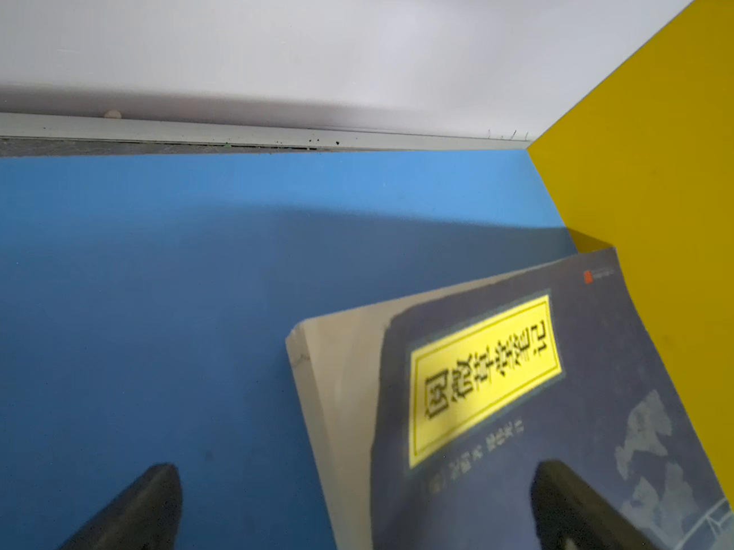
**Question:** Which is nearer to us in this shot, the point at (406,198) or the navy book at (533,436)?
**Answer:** The navy book at (533,436).

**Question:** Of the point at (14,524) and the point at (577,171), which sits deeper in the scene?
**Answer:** The point at (577,171).

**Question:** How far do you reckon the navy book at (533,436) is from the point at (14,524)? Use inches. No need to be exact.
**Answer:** 6 inches.

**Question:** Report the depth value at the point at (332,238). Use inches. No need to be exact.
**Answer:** 6 inches.

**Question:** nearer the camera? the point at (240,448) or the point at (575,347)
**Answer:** The point at (240,448).

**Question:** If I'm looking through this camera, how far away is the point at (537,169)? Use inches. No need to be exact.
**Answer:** 9 inches.

